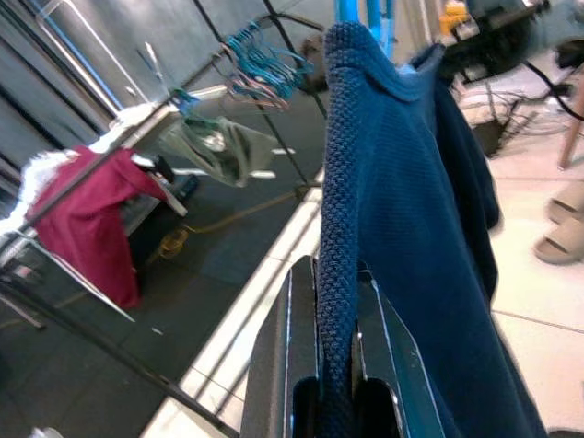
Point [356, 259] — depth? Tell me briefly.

Seen from the camera, point [356, 259] lies at a depth of 77 millimeters.

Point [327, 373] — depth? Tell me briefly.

Seen from the camera, point [327, 373] lies at a depth of 70 millimeters.

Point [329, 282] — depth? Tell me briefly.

Seen from the camera, point [329, 282] lies at a depth of 74 millimeters.

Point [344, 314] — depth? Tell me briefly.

Seen from the camera, point [344, 314] lies at a depth of 73 millimeters.

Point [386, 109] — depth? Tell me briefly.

Seen from the camera, point [386, 109] lies at a depth of 101 millimeters.

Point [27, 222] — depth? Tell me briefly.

Seen from the camera, point [27, 222] lies at a depth of 757 millimeters.

